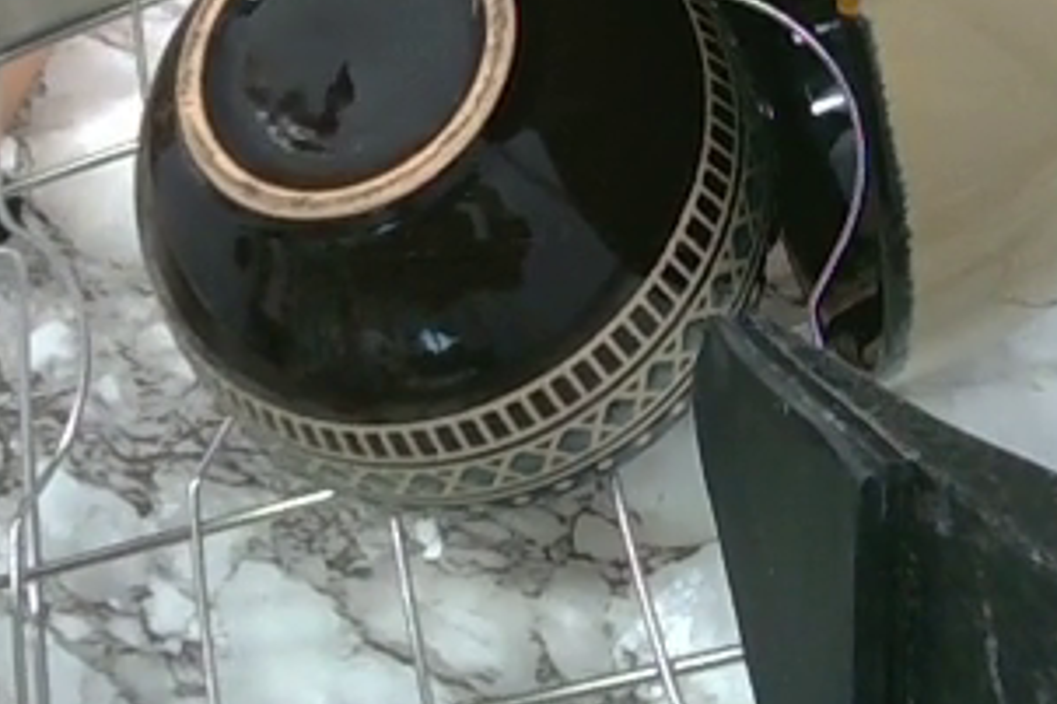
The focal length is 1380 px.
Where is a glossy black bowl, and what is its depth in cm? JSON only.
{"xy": [456, 166], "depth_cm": 18.8}
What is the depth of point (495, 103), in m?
0.188
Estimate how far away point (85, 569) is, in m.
0.307
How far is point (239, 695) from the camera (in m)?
0.282
